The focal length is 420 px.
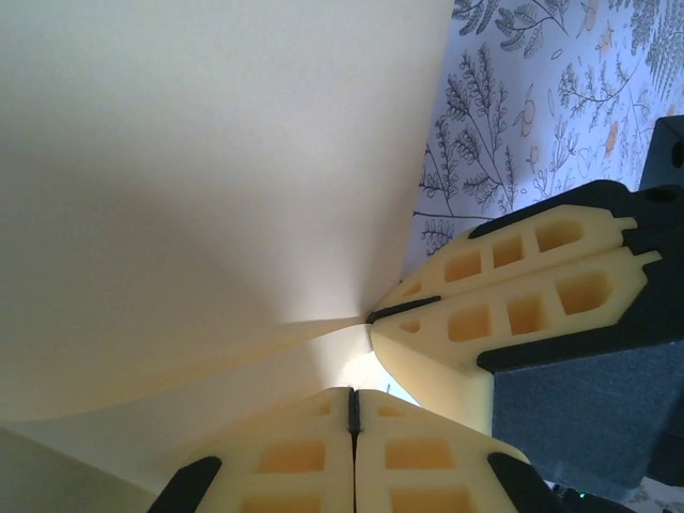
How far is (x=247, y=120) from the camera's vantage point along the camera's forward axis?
0.251 feet

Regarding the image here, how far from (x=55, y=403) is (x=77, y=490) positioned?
1.6 centimetres

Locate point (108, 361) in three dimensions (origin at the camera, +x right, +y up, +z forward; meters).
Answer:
(-0.039, -0.017, 0.068)

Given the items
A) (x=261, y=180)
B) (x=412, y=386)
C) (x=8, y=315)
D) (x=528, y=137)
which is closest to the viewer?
(x=8, y=315)

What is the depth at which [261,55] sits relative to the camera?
7.5 cm

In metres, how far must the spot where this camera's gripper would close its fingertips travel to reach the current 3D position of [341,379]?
0.019

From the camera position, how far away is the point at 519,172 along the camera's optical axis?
0.546ft

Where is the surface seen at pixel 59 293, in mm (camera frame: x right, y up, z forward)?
(-42, -5, 61)

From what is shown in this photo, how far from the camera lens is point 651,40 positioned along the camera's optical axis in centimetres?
26.3

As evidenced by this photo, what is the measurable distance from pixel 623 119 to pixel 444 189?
0.677 ft

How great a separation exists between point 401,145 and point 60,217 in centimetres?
7.9

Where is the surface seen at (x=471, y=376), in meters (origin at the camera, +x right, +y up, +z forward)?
(0.025, -0.023, 0.081)

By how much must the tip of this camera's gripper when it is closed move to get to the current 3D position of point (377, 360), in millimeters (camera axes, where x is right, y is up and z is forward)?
(8, 4, 29)

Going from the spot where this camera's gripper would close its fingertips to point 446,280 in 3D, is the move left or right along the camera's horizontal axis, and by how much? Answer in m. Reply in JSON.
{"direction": "right", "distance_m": 0.024}

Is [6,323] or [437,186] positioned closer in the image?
[6,323]

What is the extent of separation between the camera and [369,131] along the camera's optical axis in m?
0.100

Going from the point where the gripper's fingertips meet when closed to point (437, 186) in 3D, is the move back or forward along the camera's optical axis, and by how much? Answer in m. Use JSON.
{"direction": "forward", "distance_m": 0.033}

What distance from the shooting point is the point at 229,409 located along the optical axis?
0.087m

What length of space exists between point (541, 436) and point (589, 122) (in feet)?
0.614

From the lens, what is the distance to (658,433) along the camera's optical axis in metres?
0.081

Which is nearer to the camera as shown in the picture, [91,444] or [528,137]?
[91,444]

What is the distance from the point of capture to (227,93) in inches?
2.86

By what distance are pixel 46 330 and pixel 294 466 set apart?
0.146 ft

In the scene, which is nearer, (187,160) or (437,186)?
(187,160)

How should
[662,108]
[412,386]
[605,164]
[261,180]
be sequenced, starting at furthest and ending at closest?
[662,108] > [605,164] > [412,386] > [261,180]

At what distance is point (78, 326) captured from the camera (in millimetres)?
63

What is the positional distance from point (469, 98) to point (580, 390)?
0.090m
